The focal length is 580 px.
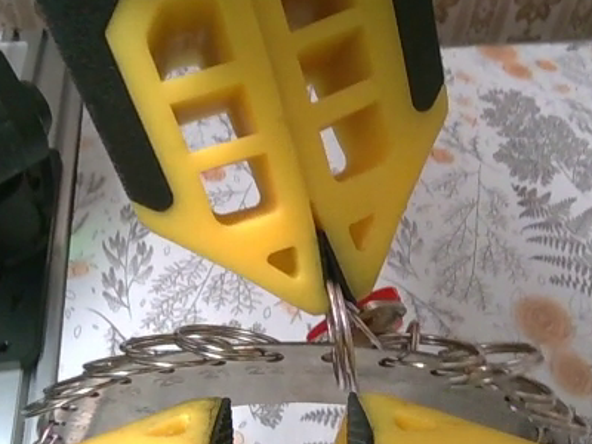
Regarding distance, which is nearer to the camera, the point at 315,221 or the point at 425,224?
the point at 315,221

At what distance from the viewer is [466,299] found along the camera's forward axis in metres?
0.411

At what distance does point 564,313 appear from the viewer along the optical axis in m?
0.409

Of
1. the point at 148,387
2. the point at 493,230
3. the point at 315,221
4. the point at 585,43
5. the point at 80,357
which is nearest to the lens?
the point at 315,221

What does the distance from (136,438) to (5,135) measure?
28.6 cm

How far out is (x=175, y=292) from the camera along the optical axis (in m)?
0.397

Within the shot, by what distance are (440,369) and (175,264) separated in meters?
0.325

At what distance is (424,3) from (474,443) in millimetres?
61

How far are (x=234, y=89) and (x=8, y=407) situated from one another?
0.326 meters

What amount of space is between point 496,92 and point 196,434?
584 mm

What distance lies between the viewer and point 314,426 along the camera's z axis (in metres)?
0.340

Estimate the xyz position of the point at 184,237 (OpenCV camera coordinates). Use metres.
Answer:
(-0.017, 0.002, 0.087)

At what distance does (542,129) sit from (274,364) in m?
0.521

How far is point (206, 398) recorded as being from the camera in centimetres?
8.9

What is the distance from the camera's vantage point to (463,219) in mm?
464

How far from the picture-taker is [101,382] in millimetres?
121

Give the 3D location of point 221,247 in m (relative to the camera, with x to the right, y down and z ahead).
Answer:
(-0.011, 0.004, 0.089)

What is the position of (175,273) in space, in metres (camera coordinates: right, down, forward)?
(-0.085, 0.036, 0.409)

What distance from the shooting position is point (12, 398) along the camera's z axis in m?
0.339

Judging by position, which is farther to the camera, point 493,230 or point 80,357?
point 493,230

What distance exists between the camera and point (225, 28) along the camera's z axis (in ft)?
0.250

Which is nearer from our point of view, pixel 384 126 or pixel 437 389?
pixel 384 126

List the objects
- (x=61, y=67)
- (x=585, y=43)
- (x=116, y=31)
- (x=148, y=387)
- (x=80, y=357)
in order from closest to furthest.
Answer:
(x=116, y=31), (x=148, y=387), (x=80, y=357), (x=61, y=67), (x=585, y=43)
